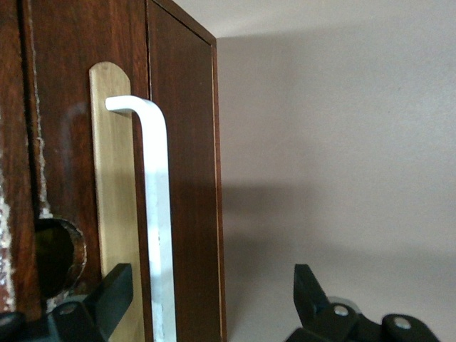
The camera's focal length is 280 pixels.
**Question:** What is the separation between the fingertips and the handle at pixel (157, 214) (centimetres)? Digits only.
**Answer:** 5.1

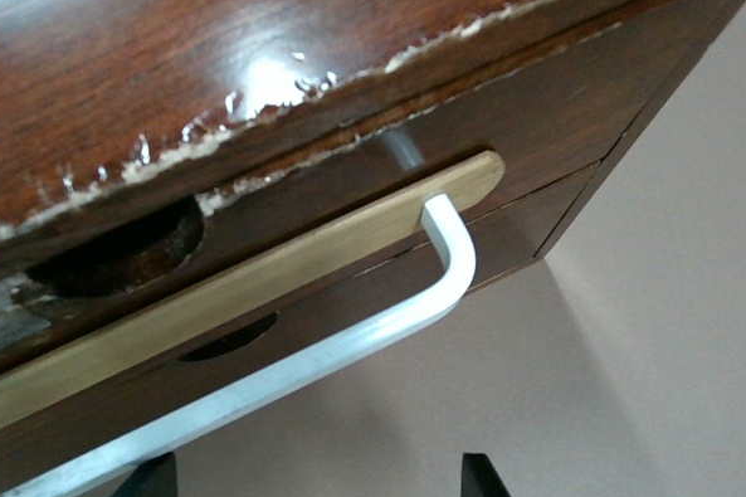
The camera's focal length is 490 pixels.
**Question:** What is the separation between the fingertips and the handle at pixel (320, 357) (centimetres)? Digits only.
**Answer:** 5.6

